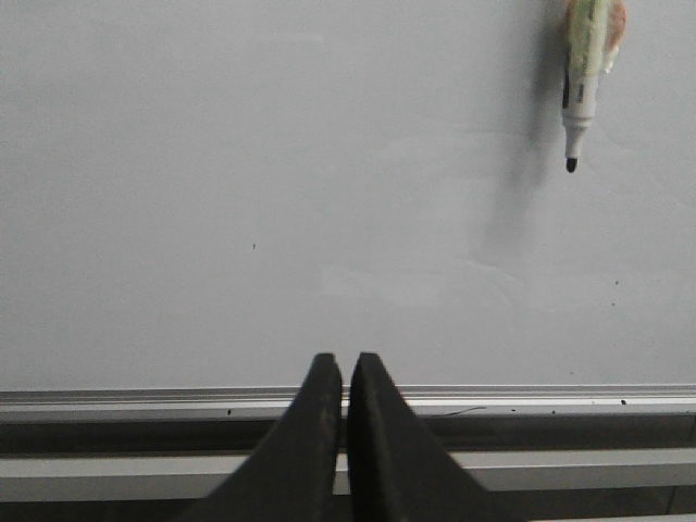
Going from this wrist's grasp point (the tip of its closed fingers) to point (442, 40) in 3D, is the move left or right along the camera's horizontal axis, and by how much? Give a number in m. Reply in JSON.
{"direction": "right", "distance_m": 0.044}

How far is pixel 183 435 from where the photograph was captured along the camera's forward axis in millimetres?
321

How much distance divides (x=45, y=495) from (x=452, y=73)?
33.1 cm

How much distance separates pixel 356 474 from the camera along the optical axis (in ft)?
0.302

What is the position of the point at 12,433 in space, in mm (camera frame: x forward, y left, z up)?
(312, 194, -112)

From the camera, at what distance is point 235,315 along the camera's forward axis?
294 mm

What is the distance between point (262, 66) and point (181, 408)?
0.633ft

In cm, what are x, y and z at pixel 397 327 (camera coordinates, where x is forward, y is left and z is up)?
(30.2, -2.8, -5.0)

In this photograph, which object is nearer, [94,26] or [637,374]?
[94,26]

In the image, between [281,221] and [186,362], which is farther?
[186,362]

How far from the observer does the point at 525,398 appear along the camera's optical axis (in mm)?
322

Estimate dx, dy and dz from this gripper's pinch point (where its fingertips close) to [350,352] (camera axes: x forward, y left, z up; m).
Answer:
(0.189, -0.002, -0.032)

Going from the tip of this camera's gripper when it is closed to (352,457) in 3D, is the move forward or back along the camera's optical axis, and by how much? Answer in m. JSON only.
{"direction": "back", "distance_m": 0.019}

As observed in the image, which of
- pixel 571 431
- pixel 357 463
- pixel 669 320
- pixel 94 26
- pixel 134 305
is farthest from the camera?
pixel 571 431

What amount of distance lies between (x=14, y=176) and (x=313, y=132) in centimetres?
14.5

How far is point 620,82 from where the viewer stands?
266mm

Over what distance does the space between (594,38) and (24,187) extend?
0.273 meters

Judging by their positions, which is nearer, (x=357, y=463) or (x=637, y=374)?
(x=357, y=463)

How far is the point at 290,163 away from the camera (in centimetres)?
26.8

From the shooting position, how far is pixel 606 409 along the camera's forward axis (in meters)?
0.326

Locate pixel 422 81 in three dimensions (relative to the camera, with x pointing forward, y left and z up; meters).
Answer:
(0.259, -0.036, 0.076)

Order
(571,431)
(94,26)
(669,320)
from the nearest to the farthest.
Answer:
(94,26) < (669,320) < (571,431)

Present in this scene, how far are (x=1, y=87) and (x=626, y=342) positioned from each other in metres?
0.352

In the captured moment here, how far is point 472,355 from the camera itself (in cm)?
31.1

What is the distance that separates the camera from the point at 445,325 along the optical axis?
304 mm

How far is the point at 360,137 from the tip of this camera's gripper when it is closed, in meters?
0.172

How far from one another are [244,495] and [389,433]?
25mm
